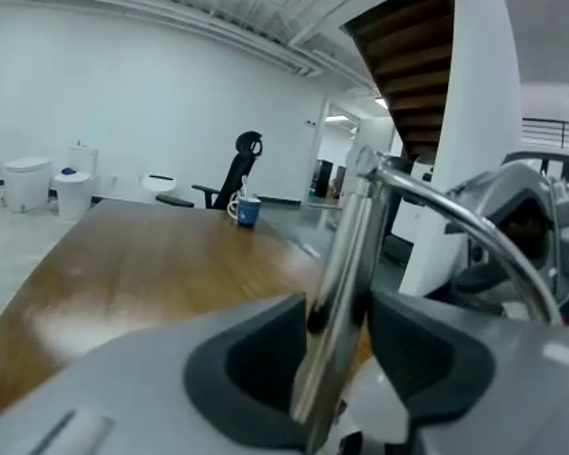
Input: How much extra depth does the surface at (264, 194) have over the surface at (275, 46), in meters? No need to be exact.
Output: 1.07 m
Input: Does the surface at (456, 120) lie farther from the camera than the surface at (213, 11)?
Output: no
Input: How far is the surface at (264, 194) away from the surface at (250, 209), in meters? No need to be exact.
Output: 2.44 m
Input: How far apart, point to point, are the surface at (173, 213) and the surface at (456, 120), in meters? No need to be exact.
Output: 1.21 m
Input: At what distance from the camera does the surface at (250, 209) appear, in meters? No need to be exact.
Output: 0.69 m
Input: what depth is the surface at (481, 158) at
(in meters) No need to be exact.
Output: 0.72 m
